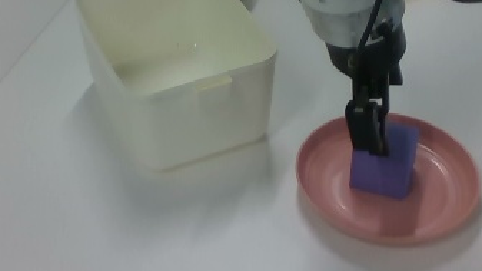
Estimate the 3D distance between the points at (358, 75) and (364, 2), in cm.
10.6
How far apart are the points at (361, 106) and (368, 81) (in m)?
0.026
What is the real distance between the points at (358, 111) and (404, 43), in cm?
7.7
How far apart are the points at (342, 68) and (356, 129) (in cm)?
6.2
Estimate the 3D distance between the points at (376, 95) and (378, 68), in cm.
4.0
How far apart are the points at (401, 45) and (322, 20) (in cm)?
9.6
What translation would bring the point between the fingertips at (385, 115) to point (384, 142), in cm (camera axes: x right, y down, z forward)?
-1.3, 2.4, -4.7
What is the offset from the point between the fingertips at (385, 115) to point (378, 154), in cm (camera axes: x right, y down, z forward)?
-1.7, 3.6, -4.0
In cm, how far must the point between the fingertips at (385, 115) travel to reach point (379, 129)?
7.3
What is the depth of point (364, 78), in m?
0.830
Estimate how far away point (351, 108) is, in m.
0.829
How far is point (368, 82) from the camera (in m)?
0.834
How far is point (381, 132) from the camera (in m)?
0.865
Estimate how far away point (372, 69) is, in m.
0.819
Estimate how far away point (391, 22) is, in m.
0.777
